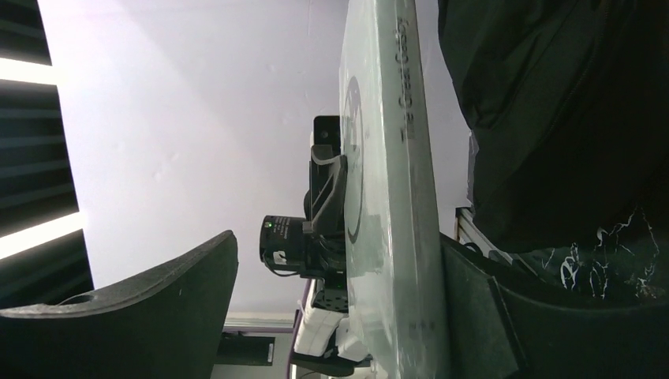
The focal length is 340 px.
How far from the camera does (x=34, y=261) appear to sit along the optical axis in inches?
67.69

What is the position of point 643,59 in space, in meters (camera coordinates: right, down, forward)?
(0.196, -0.085, 0.215)

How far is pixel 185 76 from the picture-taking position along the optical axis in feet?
2.460

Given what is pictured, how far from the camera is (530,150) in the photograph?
257 mm

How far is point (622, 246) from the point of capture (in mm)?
275

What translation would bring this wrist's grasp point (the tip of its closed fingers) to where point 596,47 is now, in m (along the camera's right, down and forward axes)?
(0.171, -0.113, 0.069)

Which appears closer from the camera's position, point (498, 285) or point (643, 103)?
point (498, 285)

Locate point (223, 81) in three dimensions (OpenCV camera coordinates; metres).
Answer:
(-0.243, -0.243, 0.744)

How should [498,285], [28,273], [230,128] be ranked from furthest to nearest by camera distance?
[28,273]
[230,128]
[498,285]

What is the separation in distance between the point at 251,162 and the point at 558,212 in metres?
0.635

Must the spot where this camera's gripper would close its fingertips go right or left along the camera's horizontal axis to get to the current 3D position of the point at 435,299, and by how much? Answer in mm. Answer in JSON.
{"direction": "right", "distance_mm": 34}

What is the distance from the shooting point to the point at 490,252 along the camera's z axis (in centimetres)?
57.5

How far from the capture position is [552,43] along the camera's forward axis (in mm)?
333

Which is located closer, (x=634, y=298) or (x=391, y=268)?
(x=391, y=268)

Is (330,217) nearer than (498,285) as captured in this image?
No

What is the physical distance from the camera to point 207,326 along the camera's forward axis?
4.42 inches

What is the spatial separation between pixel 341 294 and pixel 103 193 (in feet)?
2.380

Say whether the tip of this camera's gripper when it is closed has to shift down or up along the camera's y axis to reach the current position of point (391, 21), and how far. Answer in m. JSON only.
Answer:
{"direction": "up", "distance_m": 0.084}

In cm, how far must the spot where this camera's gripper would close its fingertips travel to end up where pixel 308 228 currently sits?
16.2

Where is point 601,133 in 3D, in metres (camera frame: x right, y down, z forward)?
(0.185, -0.041, 0.235)

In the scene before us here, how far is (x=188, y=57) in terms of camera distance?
29.08 inches

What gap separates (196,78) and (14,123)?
1.232 meters

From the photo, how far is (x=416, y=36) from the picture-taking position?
12.8 centimetres

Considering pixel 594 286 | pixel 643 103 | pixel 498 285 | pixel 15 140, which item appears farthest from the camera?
pixel 15 140

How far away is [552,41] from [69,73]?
37.10 inches

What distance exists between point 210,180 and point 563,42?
0.711 meters

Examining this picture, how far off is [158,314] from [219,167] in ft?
2.463
